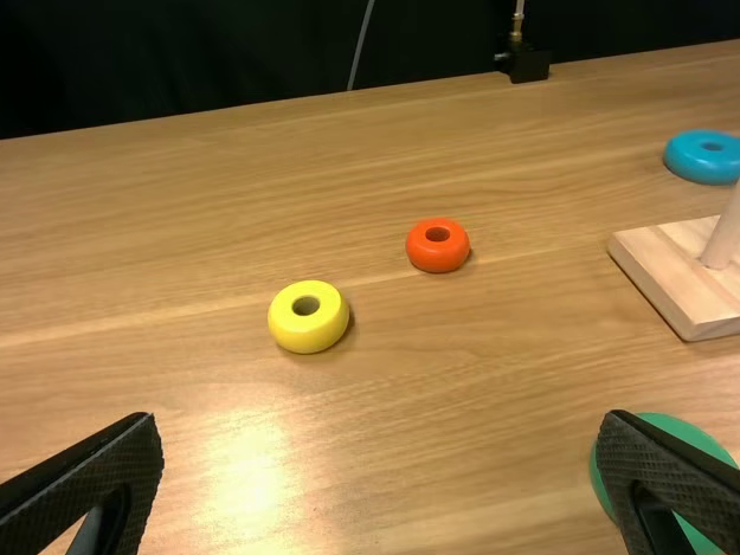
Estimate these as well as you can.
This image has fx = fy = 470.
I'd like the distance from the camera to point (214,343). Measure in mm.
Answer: 286
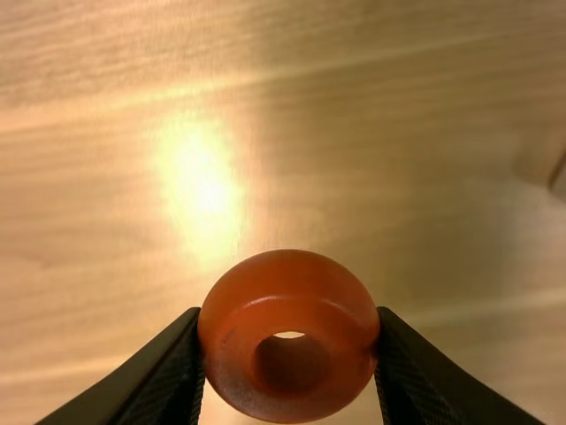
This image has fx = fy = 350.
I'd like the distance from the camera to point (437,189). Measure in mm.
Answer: 190
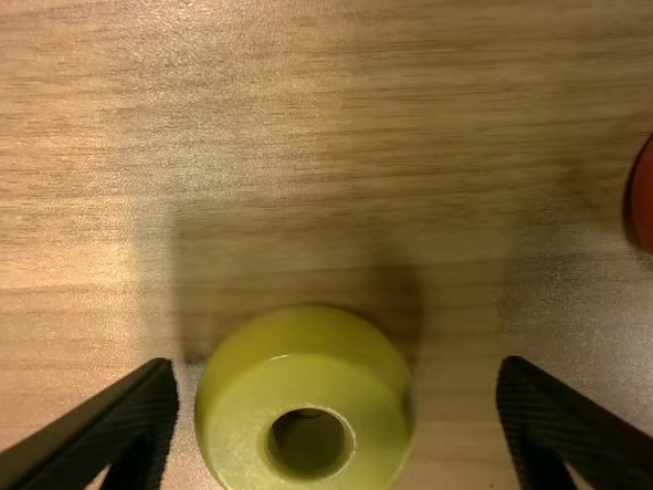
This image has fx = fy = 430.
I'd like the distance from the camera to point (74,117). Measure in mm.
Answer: 85
